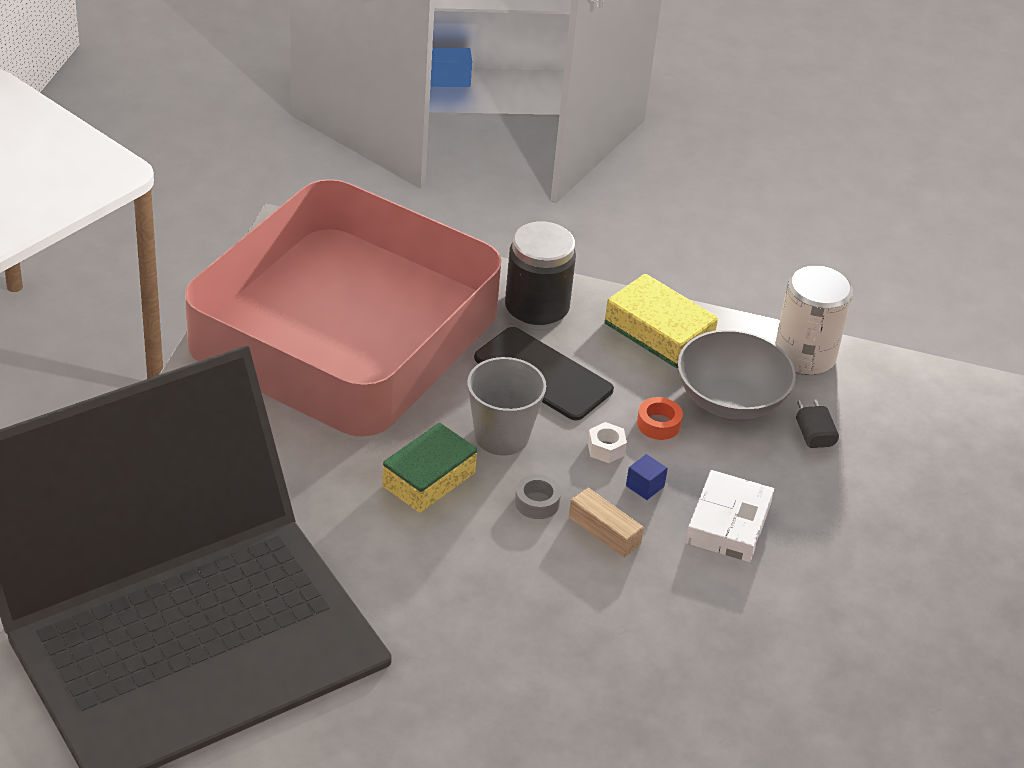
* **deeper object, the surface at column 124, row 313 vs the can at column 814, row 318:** The surface at column 124, row 313.
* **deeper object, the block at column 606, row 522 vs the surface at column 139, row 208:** The surface at column 139, row 208.
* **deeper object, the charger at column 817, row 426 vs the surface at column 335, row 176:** The surface at column 335, row 176.
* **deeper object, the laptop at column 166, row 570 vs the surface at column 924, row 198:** The surface at column 924, row 198.
